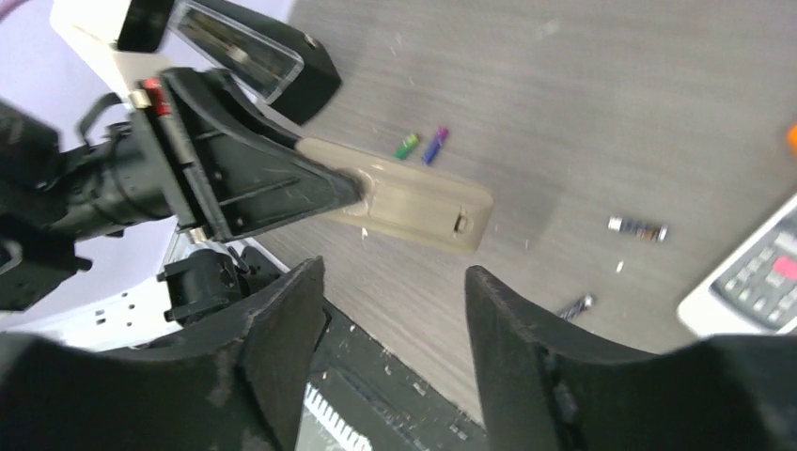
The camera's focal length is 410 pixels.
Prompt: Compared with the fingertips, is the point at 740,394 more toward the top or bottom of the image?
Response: bottom

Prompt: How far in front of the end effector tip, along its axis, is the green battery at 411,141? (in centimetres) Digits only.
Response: 29

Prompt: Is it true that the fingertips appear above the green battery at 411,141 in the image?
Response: no

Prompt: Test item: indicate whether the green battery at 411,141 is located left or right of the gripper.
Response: right

